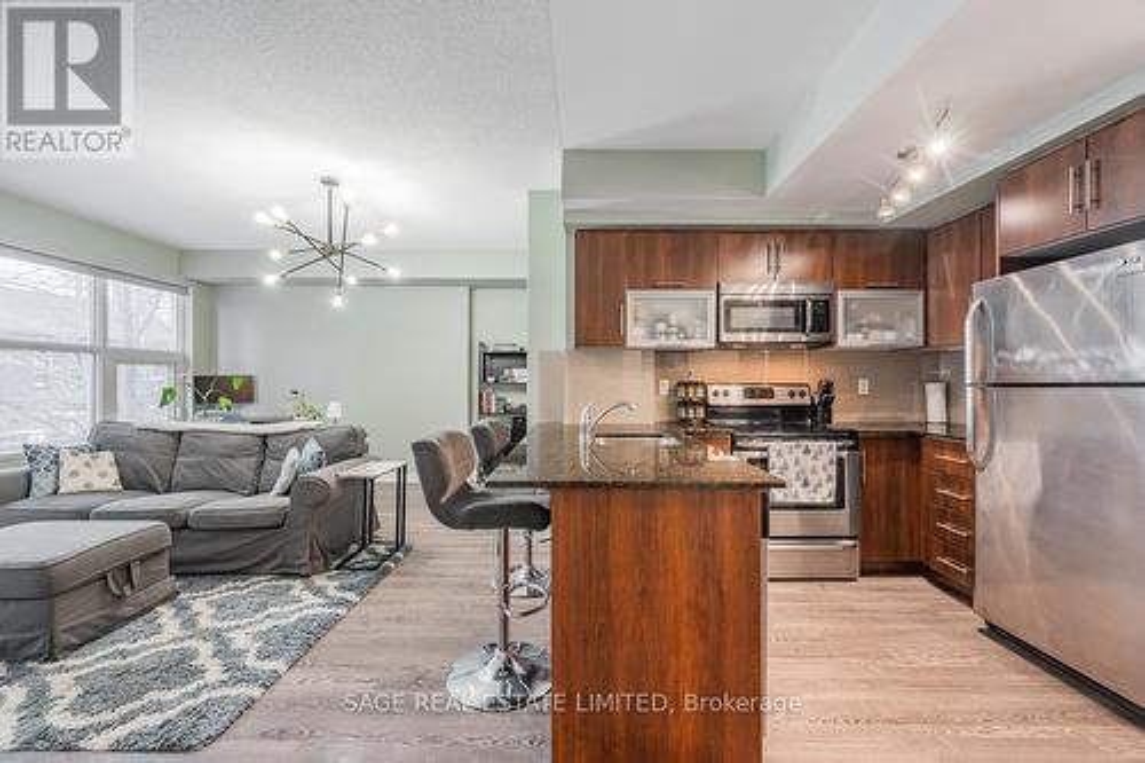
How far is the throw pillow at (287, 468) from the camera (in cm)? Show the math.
Edge pixels: (297, 446), (278, 496)
Actual size ≈ 35.5 cm
Apparent size = √((297 - 278)² + (496 - 446)²) = 53 px
Focal length ≈ 570 px
Distance = focal length × actual size / apparent size = 570 × 35.5 / 53 = 381.8 cm
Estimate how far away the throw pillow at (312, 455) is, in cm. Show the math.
Edge pixels: (310, 437), (310, 472)
Actual size ≈ 23.6 cm
Apparent size = 472 - 437 = 35 px
Distance = focal length × actual size / apparent size = 570 × 23.6 / 35 = 384.3 cm
